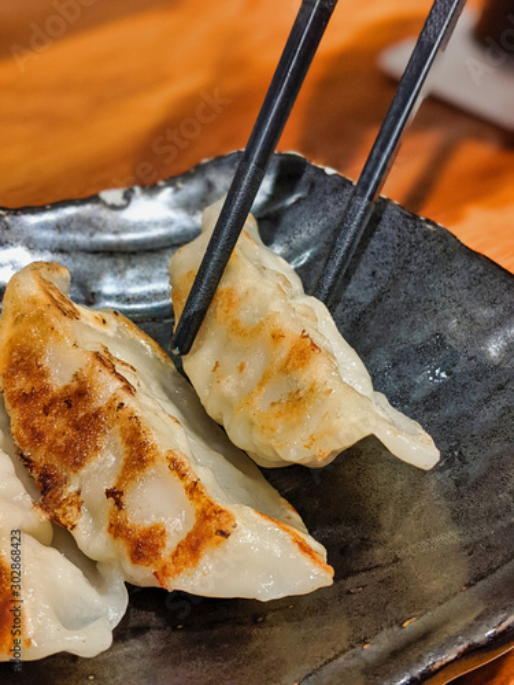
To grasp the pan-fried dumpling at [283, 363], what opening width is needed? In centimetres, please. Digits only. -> 3.5
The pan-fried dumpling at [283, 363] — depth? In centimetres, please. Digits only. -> 25.9
